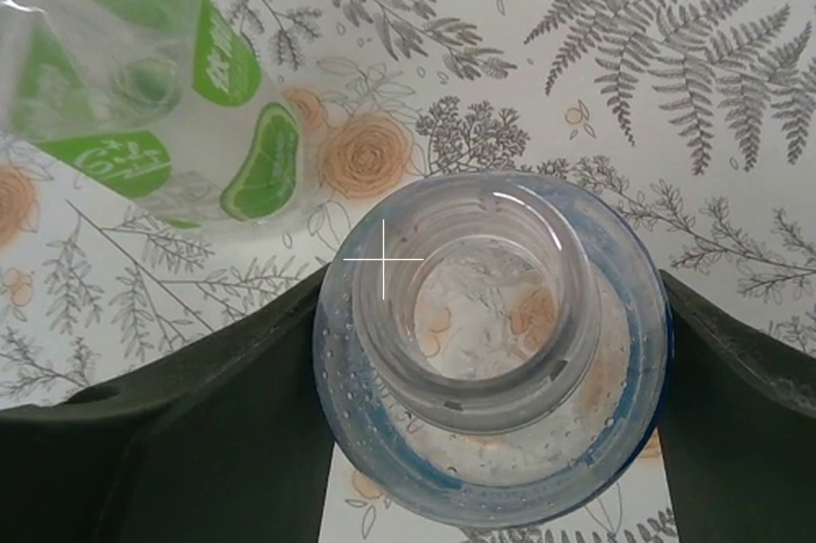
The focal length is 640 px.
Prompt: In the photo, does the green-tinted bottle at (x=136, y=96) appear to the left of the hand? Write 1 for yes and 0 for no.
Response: 1

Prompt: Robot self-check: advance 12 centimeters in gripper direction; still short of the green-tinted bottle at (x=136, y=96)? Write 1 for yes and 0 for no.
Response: 0

